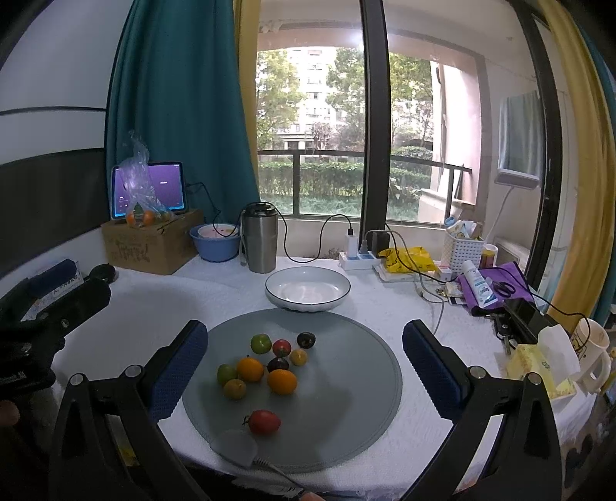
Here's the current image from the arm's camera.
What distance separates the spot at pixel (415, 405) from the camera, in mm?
234 millimetres.
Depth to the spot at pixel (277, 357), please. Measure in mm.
327 millimetres.
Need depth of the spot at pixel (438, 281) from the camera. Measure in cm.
53.3 centimetres.
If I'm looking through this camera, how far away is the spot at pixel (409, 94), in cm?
169.4 centimetres.
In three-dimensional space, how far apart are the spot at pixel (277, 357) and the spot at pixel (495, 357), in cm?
36.5 centimetres.
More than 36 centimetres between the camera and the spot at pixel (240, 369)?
No.
